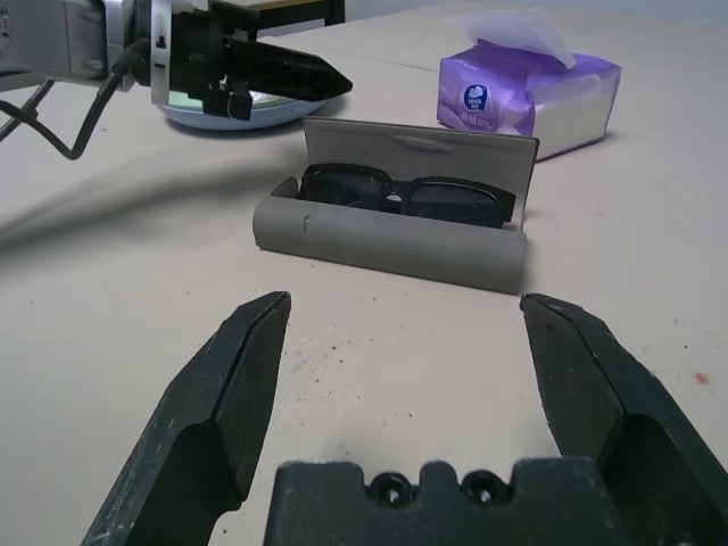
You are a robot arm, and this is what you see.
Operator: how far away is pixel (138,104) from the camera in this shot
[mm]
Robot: 495mm
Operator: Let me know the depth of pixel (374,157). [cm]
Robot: 29.6cm
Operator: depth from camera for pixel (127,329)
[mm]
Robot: 210mm
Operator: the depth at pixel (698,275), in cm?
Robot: 23.6cm
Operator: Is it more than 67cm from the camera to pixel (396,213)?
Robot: Nope
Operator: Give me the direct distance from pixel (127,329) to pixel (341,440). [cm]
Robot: 11.9cm
